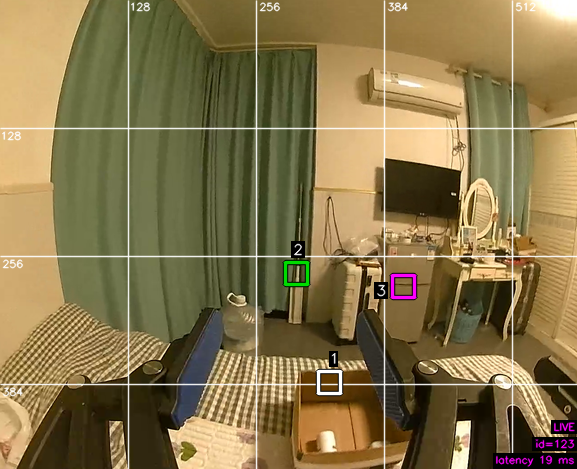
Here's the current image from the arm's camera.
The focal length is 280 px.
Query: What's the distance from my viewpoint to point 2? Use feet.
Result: It's 7.6ft away.
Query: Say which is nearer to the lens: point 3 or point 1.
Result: Point 1 sits closer.
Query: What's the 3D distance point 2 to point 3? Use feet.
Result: approx 3.0ft
